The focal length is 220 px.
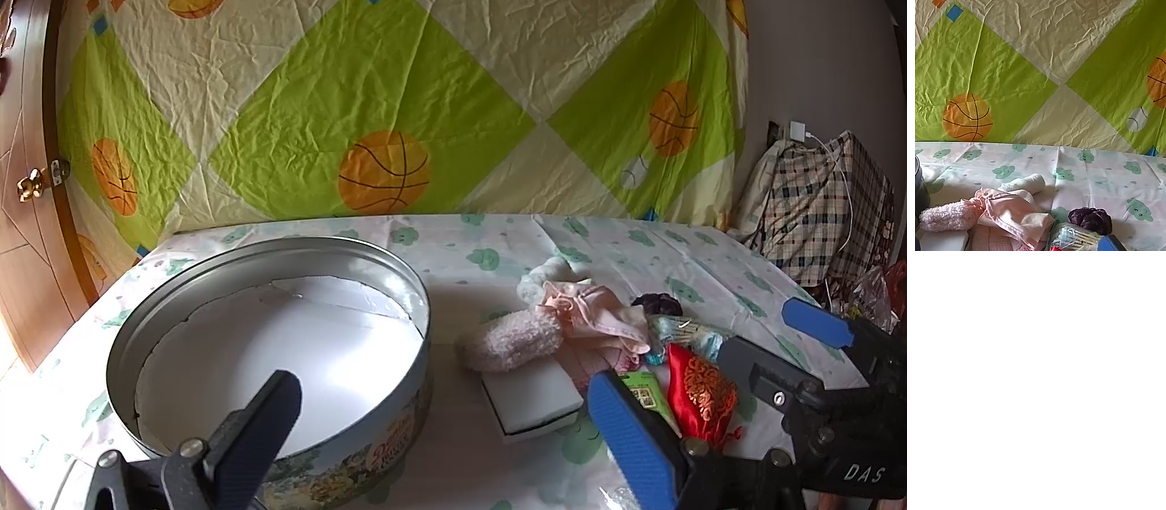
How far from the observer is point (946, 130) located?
1.891 feet

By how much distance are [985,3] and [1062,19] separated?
0.188 m

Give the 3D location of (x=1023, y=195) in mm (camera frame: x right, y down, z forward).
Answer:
(-21, 89, 265)

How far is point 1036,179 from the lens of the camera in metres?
0.351

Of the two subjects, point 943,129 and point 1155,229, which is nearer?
point 1155,229

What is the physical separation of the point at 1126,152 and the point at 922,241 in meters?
0.527

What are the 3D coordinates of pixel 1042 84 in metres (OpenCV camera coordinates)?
(0.007, -0.100, 0.523)

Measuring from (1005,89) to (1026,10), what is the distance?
0.687 ft

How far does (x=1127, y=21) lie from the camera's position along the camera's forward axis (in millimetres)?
461

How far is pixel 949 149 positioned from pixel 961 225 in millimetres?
381

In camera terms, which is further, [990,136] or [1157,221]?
[990,136]

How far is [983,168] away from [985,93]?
0.649 feet

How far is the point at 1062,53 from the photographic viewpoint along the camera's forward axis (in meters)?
0.497

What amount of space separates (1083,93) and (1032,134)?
17.4cm

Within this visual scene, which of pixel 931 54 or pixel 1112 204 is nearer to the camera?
pixel 1112 204

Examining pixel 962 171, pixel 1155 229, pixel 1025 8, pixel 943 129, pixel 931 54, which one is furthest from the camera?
pixel 943 129

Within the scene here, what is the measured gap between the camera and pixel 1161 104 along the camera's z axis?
20.19 inches

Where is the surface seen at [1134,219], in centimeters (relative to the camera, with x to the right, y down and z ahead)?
(15.1, 13.5, 28.9)

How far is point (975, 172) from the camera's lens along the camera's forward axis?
0.427 meters

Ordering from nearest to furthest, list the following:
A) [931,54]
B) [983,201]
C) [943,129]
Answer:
1. [983,201]
2. [931,54]
3. [943,129]

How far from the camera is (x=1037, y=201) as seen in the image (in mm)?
335

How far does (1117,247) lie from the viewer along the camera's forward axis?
88mm

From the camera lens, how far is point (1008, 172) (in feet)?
1.427
